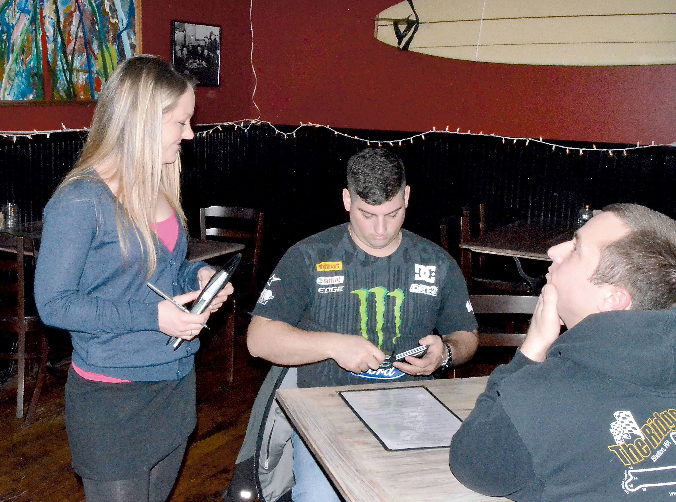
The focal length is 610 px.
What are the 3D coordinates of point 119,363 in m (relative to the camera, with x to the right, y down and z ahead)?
(-0.54, 0.28, 1.51)

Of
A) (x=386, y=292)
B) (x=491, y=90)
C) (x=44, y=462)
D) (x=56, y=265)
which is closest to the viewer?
(x=56, y=265)

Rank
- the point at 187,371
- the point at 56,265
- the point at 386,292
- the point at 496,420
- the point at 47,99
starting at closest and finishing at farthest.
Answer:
the point at 496,420 < the point at 56,265 < the point at 187,371 < the point at 386,292 < the point at 47,99

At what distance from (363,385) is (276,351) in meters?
0.29

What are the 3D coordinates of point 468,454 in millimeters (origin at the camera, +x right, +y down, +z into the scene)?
(252, 394, 1179)

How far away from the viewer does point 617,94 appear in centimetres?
467

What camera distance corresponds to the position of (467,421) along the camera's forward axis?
122 cm

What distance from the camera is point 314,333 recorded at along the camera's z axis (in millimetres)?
1839

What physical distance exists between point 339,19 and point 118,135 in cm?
466

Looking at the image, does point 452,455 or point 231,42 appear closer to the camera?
point 452,455

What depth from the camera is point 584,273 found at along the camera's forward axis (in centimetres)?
122

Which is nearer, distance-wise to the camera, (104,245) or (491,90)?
(104,245)

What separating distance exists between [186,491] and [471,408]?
164 centimetres

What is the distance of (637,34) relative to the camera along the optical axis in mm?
2990

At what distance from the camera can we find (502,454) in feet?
3.65

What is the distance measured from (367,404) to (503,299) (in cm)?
91

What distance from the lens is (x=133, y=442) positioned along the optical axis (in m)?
1.55

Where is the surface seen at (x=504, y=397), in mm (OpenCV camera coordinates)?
(302, 267, 1109)

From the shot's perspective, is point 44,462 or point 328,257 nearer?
point 328,257

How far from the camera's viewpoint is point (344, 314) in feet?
6.53

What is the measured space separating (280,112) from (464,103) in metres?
1.93

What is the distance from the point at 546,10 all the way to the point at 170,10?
326 centimetres

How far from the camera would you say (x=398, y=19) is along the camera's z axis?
12.2 feet
